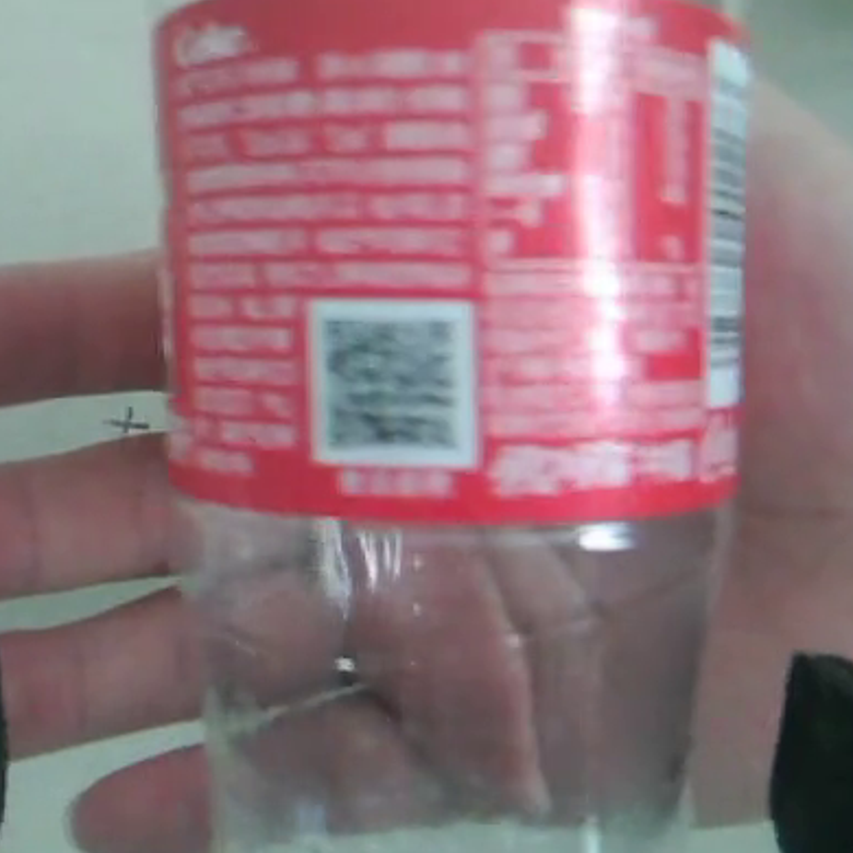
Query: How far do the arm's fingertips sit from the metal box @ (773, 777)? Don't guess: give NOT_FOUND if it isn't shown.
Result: NOT_FOUND
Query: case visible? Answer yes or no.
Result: No
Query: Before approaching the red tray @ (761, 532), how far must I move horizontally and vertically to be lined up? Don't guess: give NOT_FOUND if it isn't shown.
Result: NOT_FOUND
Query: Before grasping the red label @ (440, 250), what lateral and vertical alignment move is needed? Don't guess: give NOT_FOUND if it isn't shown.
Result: Jog 0.00 m to the right and 0.06 m up.
